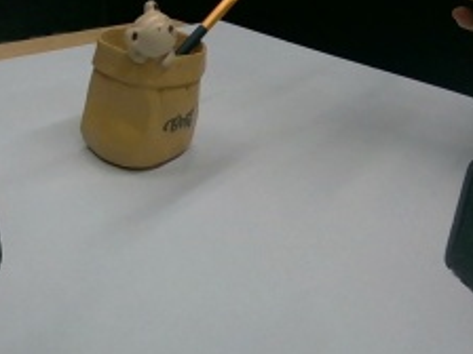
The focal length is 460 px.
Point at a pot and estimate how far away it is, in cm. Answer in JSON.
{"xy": [144, 100], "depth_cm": 28.8}
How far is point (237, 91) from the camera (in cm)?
47.2
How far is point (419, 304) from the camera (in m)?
0.241
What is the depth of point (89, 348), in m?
0.192
